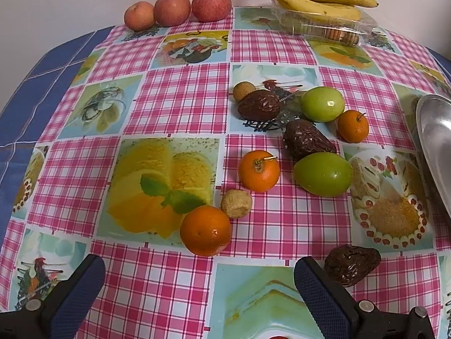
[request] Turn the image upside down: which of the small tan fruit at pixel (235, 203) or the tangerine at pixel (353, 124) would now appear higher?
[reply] the small tan fruit
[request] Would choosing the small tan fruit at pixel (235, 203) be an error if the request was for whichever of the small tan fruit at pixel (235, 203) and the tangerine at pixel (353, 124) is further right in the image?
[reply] yes
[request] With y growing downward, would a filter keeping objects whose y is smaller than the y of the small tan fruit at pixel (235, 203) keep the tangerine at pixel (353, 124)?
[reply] yes
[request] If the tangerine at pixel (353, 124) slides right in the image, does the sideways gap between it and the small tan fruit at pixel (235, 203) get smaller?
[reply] no
